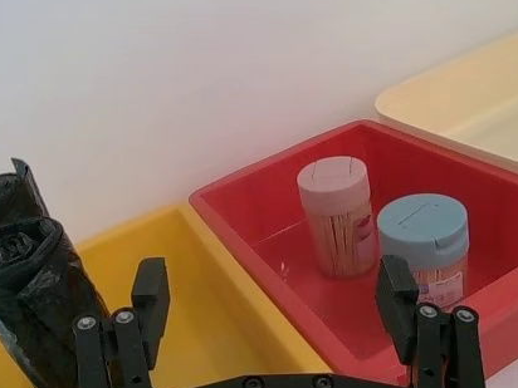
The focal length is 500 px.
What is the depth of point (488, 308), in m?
0.234
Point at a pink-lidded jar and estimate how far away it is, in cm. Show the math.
Pixel: (335, 183)
Opposite edges: (329, 157), (348, 276)
Size in the image = √((348 − 329)² + (276 − 157)²) = 121 px
True size ≈ 9.0 cm
Depth = focal length × true size / size in the image = 500 × 9.0 / 121 = 37.2 cm
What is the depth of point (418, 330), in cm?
14.3
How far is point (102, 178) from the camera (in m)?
0.436
